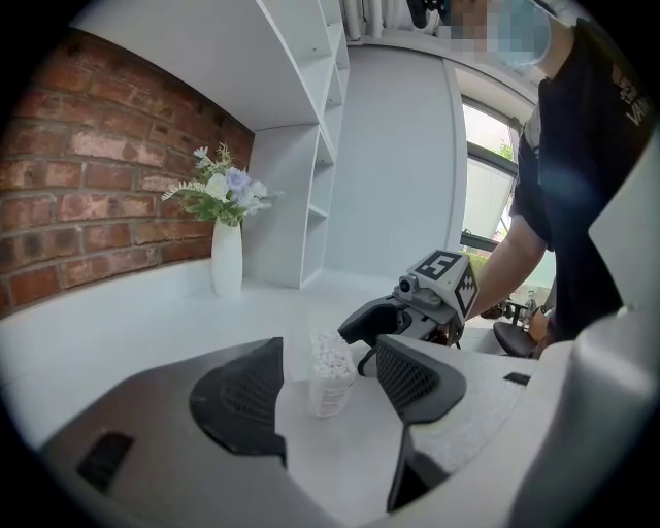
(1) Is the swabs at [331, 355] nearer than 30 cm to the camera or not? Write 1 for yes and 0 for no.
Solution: 1
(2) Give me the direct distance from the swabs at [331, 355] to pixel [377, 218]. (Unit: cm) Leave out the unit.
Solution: 74
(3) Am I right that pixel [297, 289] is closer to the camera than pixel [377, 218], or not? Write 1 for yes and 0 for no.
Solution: 1
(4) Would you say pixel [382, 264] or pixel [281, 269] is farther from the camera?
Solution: pixel [382, 264]
